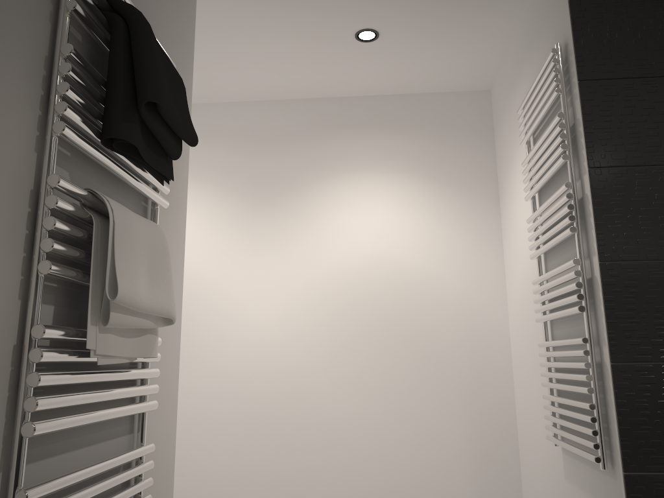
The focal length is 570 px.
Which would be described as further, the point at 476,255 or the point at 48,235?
the point at 476,255

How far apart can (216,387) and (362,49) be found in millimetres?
1753

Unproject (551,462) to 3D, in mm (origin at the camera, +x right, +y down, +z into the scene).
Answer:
(817, 863, 2139)

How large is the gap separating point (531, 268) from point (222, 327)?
4.92 feet

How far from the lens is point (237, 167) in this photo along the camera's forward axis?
10.0 feet

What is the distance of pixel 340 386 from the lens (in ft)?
9.06

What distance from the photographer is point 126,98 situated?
1.05 metres

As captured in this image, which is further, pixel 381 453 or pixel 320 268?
pixel 320 268

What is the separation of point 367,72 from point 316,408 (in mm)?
1655

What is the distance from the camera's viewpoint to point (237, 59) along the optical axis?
2702 mm

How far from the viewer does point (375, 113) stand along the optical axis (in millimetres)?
3061

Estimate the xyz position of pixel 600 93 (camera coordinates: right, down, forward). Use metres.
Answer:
(0.81, -0.41, 1.74)

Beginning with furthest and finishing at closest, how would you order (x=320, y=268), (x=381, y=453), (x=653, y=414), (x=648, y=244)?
1. (x=320, y=268)
2. (x=381, y=453)
3. (x=648, y=244)
4. (x=653, y=414)

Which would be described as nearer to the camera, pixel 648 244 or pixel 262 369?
pixel 648 244

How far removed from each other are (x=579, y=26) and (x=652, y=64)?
25 cm

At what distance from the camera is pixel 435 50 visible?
2648 millimetres

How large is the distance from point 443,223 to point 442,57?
80cm

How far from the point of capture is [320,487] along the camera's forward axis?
2670 millimetres

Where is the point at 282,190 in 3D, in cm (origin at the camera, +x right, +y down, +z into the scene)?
(-26, -21, 301)

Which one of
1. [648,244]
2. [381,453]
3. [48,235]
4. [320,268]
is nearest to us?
[48,235]

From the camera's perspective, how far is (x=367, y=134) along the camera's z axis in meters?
3.04

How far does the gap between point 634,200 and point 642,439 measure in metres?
0.66

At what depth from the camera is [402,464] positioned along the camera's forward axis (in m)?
2.66
